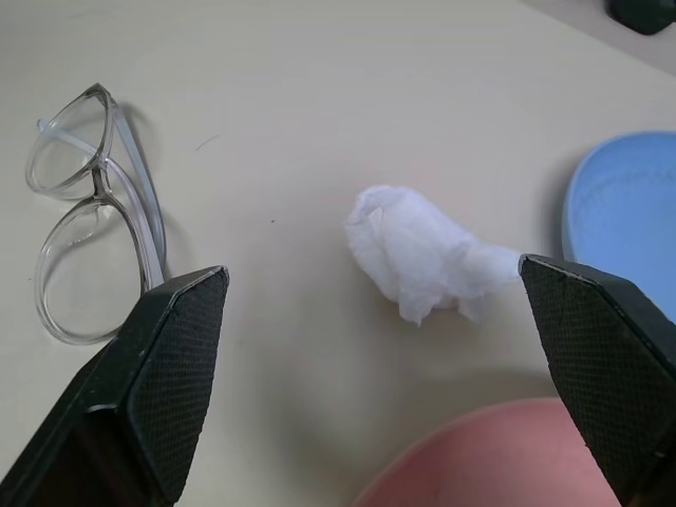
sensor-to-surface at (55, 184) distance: 179 millimetres
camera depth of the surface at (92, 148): 193 millimetres
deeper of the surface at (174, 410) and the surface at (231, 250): The surface at (231, 250)
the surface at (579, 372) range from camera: 77 millimetres
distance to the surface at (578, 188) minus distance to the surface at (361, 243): 30 millimetres
